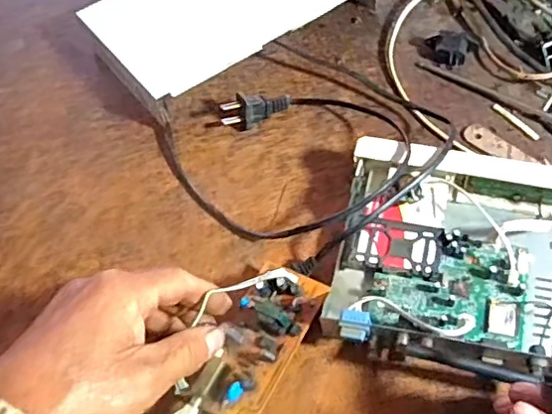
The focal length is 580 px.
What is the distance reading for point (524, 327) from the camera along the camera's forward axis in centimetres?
36.0

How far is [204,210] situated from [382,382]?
184 millimetres

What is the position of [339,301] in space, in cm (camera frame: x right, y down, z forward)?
(4.4, 6.5, 39.4)

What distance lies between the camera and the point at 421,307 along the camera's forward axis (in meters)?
0.377

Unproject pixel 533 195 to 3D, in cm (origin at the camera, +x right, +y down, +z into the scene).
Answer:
(19.4, -0.9, 41.1)

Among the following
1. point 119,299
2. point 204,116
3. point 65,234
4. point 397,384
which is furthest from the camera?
point 204,116

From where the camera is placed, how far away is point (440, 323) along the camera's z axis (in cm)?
36.5

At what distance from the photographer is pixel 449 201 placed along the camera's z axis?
0.418 metres

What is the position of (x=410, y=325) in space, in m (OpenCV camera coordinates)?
(0.084, 0.074, 0.349)

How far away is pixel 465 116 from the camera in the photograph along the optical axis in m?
0.472

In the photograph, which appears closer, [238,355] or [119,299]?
[119,299]

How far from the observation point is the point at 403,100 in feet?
1.557

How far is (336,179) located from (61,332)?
0.225 m

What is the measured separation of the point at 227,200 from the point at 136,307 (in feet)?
0.480

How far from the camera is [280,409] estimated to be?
1.190ft

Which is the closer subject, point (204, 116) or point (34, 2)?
point (204, 116)

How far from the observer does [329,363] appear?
14.75 inches

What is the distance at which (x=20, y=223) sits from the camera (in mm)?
463

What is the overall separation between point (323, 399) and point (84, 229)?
0.216 metres

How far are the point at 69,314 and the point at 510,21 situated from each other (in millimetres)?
433

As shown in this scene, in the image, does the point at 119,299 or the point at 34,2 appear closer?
the point at 119,299

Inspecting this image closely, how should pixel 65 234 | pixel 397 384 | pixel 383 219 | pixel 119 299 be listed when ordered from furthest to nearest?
1. pixel 65 234
2. pixel 383 219
3. pixel 397 384
4. pixel 119 299

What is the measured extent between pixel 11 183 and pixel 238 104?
18.1cm
